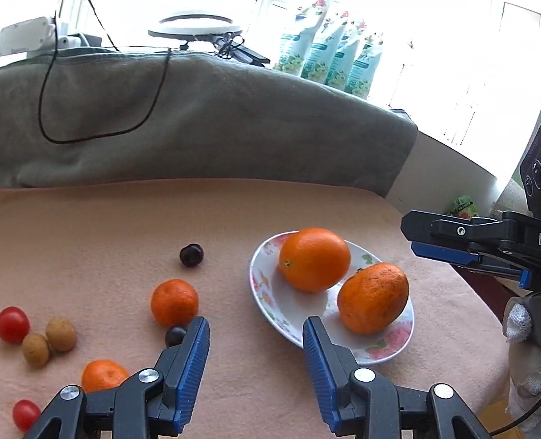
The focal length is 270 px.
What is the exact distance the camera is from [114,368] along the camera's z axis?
137 mm

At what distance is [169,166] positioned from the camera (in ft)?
1.16

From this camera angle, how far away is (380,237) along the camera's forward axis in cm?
43.3

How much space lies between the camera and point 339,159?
1.600 ft

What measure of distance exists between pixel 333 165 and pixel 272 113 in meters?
0.17

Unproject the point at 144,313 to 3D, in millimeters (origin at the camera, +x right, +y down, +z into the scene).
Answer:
(-110, 79, 210)

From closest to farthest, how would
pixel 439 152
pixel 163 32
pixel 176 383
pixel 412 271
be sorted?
1. pixel 176 383
2. pixel 412 271
3. pixel 163 32
4. pixel 439 152

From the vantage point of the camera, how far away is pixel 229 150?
38.3cm

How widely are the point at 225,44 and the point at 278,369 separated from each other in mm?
482

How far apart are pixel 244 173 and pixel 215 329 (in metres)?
0.27

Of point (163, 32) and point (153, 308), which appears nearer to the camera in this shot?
point (153, 308)

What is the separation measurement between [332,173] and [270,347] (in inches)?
14.47

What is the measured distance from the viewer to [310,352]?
0.312ft

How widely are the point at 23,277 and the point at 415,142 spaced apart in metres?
0.71

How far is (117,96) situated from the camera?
279mm

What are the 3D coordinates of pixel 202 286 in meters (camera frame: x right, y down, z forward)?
(-0.066, 0.065, 0.255)

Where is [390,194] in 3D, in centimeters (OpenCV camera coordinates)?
(28.7, -6.6, 61.1)

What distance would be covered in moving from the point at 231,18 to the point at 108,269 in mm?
697

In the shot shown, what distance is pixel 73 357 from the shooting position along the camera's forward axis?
15.0cm

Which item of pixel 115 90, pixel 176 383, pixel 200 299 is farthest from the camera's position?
pixel 115 90

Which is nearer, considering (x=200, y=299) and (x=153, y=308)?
(x=153, y=308)

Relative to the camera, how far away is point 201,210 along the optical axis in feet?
1.17

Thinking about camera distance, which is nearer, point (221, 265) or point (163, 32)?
point (221, 265)
